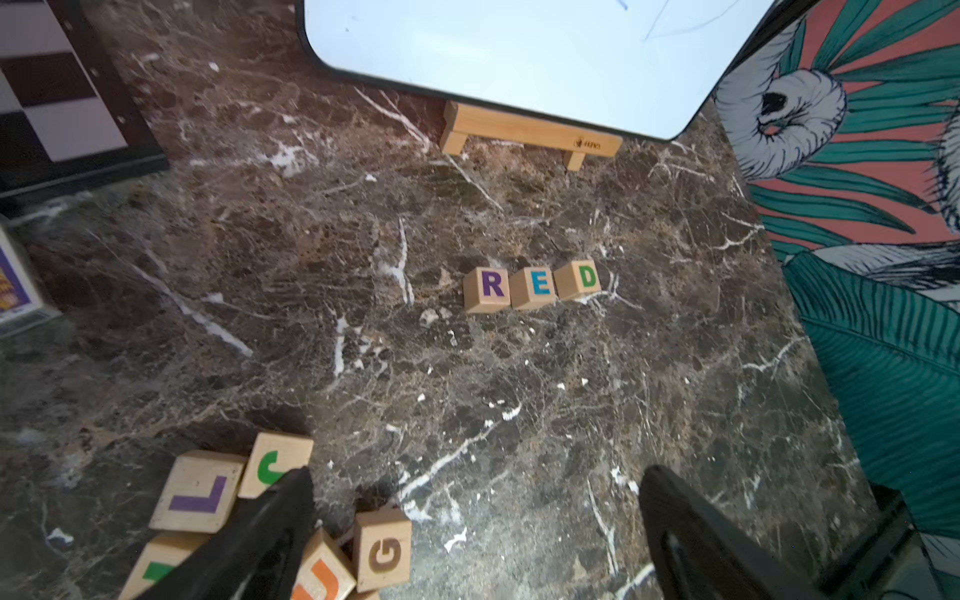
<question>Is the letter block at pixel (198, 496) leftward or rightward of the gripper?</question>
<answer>Left</answer>
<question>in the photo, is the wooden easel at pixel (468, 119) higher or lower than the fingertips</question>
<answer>Higher</answer>
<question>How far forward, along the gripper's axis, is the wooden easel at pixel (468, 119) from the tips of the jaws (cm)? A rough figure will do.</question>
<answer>About 25 centimeters</answer>
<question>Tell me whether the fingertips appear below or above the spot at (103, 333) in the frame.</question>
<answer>Below</answer>
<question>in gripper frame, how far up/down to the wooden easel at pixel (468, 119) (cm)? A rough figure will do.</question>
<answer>8 centimeters up</answer>
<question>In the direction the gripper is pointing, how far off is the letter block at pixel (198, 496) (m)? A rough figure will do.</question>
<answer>About 0.04 meters</answer>
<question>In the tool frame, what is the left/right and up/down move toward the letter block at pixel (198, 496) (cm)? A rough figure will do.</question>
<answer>14 centimeters left, 7 centimeters down</answer>
